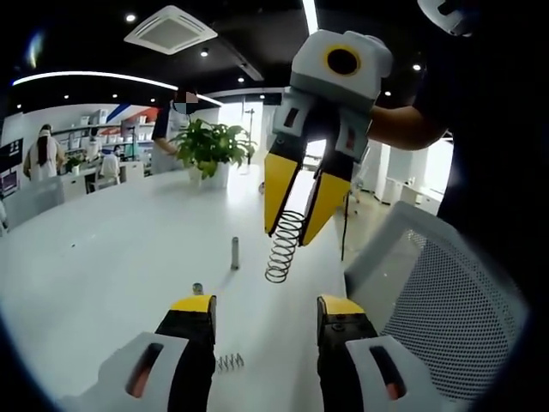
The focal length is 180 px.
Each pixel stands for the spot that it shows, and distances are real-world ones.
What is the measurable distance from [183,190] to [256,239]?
549mm

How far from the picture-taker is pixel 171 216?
18.65 inches

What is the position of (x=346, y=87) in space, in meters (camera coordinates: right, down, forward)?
(0.061, -0.102, 0.111)

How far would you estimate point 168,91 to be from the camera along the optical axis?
3.862 m

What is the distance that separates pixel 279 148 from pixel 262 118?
550.8cm

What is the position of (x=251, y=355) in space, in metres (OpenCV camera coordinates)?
(-0.021, 0.152, 0.150)

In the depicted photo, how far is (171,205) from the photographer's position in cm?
55.9

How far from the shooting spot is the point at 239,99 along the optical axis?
4952 millimetres

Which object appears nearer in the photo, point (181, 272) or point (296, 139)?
point (296, 139)

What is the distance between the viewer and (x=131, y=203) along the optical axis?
0.544 m

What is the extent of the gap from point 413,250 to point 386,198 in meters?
4.500

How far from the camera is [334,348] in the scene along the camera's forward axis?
2.10 inches

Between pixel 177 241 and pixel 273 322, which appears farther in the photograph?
pixel 177 241

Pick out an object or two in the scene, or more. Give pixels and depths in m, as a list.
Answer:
- upright grey metal pin (234,253): 0.293 m

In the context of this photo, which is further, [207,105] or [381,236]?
[207,105]

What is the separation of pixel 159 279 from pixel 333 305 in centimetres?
26.7

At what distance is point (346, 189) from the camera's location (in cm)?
10.7

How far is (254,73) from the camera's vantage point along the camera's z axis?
11.862 ft
